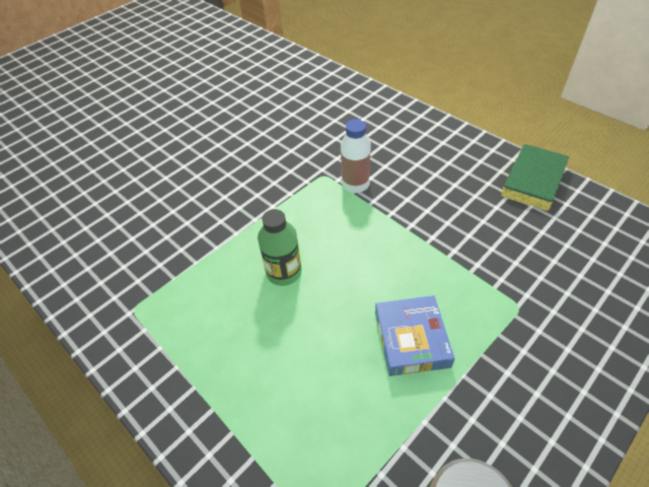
Given the bottle near 355,157 and the box near 413,336, the farther one from the lens is the bottle.
The distance separating the box near 413,336 and the sponge near 535,177 is roughly 13.9 inches.
From the bottle near 355,157 to the spot at pixel 295,279 it is 8.2 inches.
Between the spot at pixel 295,279 and the spot at pixel 437,476, the greater distance from the camera belongs to the spot at pixel 295,279.
